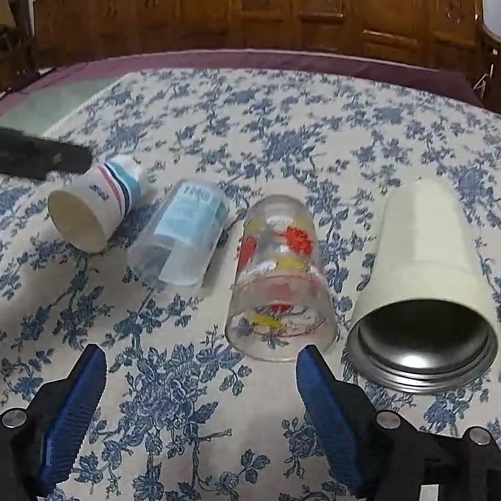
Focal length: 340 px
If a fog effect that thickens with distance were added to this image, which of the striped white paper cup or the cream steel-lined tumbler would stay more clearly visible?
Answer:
The cream steel-lined tumbler
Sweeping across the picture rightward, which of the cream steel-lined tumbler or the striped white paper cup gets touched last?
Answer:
The cream steel-lined tumbler
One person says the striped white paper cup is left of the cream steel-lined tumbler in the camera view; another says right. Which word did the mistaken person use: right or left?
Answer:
Right
